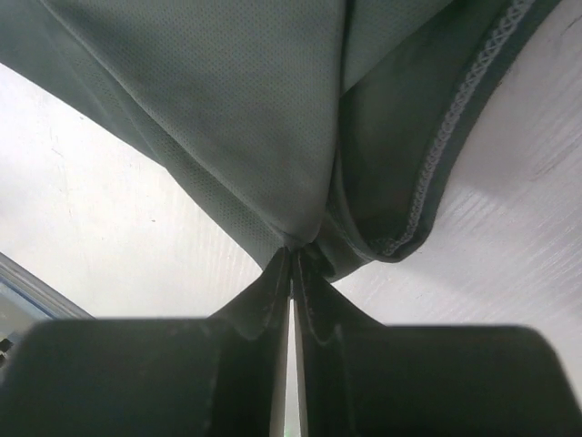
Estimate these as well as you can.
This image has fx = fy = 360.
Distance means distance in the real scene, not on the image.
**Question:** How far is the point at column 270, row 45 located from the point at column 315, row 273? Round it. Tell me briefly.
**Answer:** Just about 8 cm.

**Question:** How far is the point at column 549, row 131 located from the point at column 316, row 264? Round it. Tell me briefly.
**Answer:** Just about 9 cm.

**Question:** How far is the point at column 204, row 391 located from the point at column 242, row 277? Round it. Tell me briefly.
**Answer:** Just about 22 cm.

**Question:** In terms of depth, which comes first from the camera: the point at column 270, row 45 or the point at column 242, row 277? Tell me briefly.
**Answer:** The point at column 270, row 45 is nearer the lens.

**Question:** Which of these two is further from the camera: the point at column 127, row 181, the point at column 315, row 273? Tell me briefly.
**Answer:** the point at column 127, row 181

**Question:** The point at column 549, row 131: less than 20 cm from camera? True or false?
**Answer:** true

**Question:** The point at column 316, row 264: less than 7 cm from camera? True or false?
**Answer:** false

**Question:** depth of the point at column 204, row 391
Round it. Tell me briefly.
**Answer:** About 3 cm.

